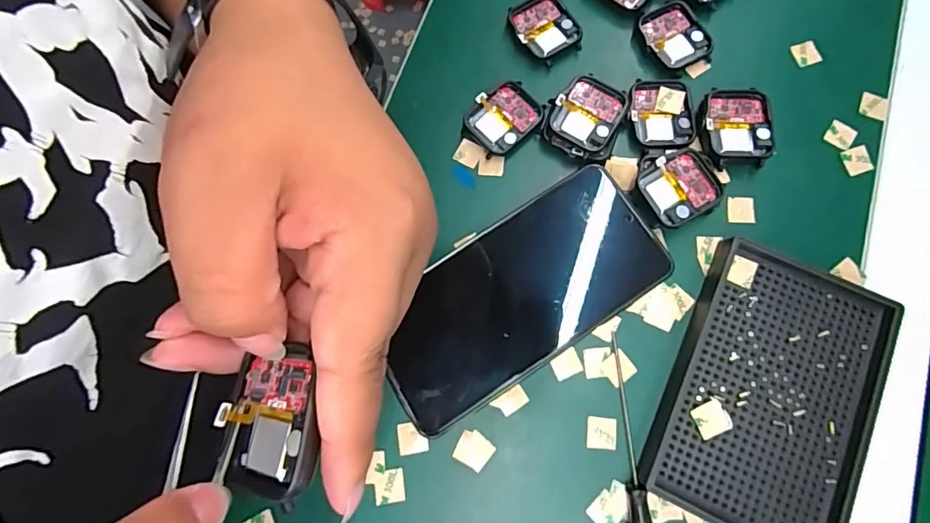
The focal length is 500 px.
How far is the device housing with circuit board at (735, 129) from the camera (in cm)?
30.1
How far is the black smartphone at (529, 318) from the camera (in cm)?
28.2
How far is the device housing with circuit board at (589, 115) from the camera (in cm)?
30.1
